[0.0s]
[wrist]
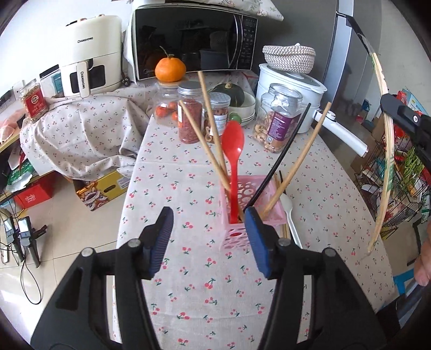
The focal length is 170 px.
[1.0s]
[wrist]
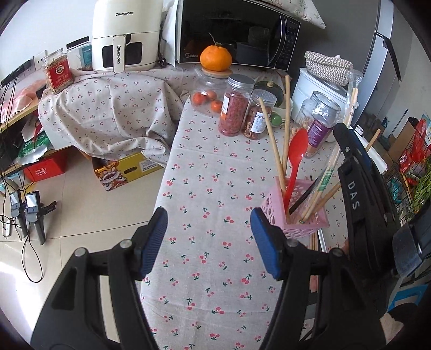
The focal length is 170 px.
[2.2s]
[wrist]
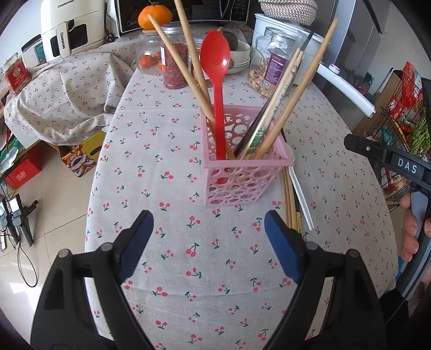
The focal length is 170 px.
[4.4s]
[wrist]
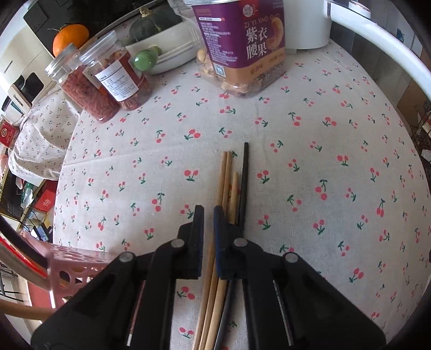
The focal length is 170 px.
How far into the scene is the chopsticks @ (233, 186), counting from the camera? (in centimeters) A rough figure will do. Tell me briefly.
Maybe 13 cm.

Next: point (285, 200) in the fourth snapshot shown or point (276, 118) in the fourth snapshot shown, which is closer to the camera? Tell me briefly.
Point (285, 200) in the fourth snapshot shown is the nearer one.

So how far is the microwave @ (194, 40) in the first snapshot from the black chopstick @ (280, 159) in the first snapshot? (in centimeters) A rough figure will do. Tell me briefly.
Best guess: 47 cm.

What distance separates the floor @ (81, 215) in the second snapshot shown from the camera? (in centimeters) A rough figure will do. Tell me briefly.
It's 51 cm away.

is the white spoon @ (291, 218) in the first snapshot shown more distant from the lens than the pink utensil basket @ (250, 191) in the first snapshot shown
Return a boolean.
true

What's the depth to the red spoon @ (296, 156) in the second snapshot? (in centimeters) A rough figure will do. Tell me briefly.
Depth: 18 cm.

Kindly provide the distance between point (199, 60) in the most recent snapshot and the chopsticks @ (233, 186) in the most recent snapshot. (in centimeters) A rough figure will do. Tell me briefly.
Roughly 17 cm.

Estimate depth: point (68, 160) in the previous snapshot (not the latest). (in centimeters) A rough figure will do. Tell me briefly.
43 cm or so.

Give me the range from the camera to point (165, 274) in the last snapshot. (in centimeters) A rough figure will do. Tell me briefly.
Estimated at 6 cm.

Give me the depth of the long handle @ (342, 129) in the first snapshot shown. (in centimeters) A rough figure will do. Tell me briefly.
Its depth is about 35 cm.

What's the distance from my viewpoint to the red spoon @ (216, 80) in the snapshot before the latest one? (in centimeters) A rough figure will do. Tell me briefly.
13 cm or so.

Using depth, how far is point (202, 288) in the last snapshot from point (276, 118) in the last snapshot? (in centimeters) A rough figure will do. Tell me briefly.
The distance is about 17 cm.

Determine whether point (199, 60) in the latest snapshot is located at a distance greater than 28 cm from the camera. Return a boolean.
false

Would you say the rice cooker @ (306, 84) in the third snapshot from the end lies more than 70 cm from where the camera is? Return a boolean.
false

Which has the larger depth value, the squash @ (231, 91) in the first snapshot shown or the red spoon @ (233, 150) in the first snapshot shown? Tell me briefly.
The squash lies farther out.

